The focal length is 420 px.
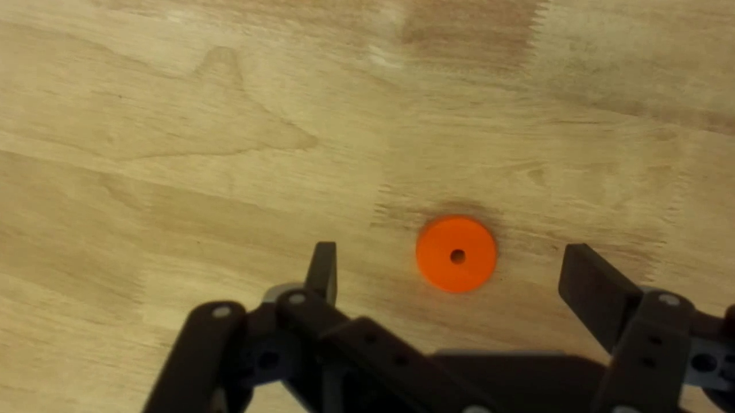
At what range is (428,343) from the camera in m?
0.213

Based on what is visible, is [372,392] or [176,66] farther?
[176,66]

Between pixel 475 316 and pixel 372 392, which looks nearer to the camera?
pixel 372 392

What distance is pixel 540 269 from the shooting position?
201mm

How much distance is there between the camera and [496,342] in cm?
20.9

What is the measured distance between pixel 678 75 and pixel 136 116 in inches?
9.82

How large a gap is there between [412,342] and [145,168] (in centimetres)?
16.0

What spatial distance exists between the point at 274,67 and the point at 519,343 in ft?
0.586

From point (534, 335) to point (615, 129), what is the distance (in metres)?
0.104

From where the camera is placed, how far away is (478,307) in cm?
20.7

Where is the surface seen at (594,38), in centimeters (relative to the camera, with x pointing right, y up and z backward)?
(9.8, 7.4, -18.3)

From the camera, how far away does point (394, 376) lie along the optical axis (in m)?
0.080

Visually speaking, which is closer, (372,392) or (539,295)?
(372,392)

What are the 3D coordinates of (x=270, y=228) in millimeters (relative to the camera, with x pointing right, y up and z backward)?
(-49, -10, -210)

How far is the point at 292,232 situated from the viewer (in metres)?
0.209

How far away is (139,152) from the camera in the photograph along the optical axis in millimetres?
210

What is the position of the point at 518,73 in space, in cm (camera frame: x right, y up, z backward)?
(6.7, 6.0, -18.8)

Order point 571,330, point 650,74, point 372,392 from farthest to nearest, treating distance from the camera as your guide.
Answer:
1. point 571,330
2. point 650,74
3. point 372,392

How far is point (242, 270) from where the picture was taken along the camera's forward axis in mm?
215

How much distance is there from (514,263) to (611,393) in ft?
0.430

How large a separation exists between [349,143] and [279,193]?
4.2 cm

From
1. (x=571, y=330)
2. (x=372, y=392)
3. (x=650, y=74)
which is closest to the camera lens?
(x=372, y=392)

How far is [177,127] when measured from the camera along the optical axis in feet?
0.676
